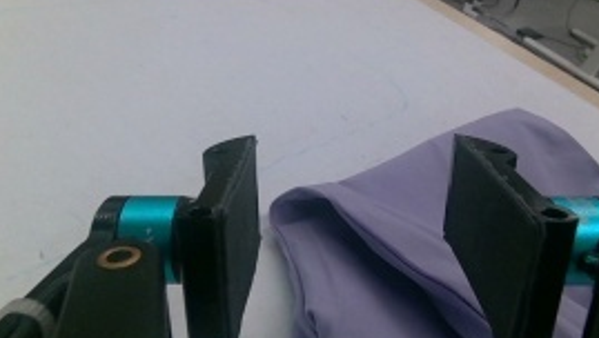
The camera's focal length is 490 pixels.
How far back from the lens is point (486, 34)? around 55.3 cm
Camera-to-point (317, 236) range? around 20.3 cm
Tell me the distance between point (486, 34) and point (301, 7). around 25.6 cm
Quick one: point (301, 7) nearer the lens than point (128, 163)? no
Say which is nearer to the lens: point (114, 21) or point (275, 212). point (275, 212)
